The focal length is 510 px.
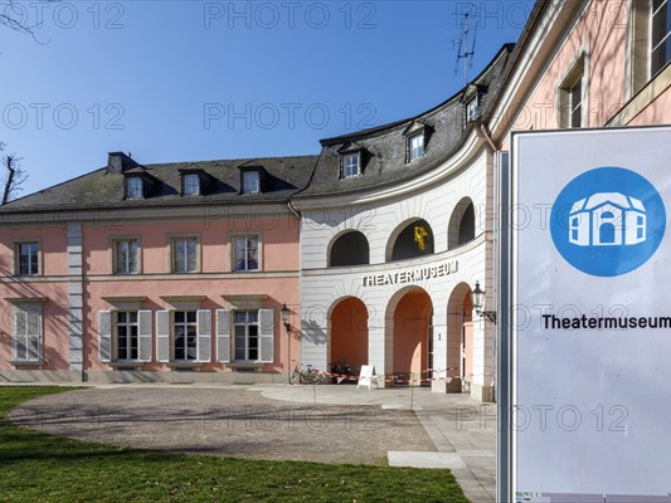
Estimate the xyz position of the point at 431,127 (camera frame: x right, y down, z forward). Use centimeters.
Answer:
(314, -407, 1687)

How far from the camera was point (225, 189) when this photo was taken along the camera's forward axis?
20.6 meters

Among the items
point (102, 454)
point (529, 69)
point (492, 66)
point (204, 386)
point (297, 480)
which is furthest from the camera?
point (204, 386)

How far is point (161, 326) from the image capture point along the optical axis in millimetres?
19691

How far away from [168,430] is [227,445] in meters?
1.98

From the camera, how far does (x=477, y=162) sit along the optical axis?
1322cm

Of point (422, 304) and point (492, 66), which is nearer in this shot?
point (492, 66)

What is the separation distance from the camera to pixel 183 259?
2008 centimetres

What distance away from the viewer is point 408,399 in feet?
46.0

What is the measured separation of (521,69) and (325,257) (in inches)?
403

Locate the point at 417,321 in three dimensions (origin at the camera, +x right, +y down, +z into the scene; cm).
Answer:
(291, 249, 1827)

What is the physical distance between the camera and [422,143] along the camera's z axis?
55.6 feet

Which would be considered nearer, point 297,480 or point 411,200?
point 297,480

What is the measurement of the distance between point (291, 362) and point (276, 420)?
27.4 ft

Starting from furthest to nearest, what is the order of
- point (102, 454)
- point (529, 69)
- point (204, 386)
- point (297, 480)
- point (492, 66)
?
1. point (204, 386)
2. point (492, 66)
3. point (529, 69)
4. point (102, 454)
5. point (297, 480)

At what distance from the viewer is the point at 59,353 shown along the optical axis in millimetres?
20449

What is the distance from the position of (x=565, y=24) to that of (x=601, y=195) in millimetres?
7062

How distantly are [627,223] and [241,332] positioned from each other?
59.3 ft

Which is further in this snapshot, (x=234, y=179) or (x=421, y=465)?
(x=234, y=179)

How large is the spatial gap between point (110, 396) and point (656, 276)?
15.7 m

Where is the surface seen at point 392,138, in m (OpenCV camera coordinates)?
(2.05, -4.08, 18.57)

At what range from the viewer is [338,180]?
19.1 meters

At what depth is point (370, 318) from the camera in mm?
17694
